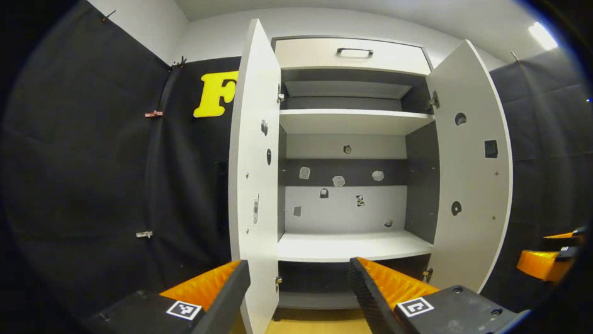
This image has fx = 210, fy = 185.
Is point 404,290 more remote from the camera than the dark handle near 355,49? Reply YES or NO.
Answer:
NO
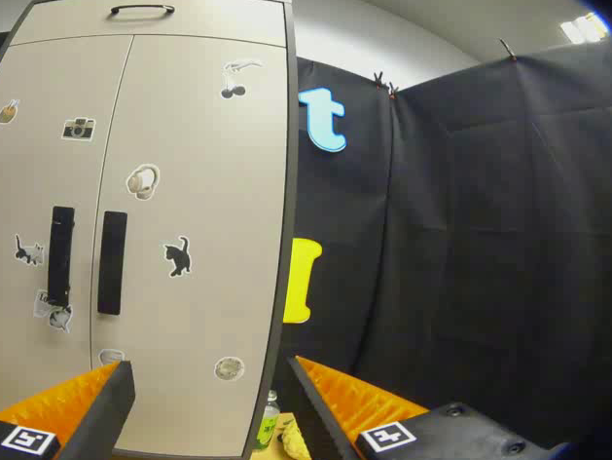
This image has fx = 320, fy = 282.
Is point 151,405 more remote from the camera than point 383,87? Reply YES or NO.
Answer:
NO
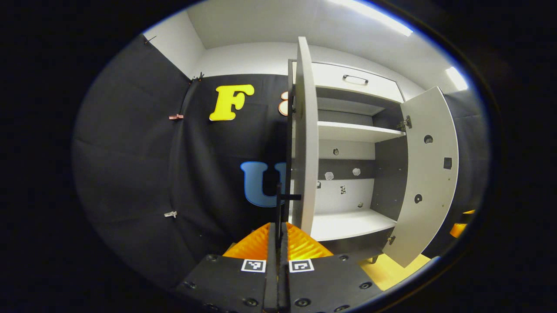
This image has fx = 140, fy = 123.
Is point 241,70 more remote from the camera than point 172,148? Reply YES or NO.
Answer:
YES
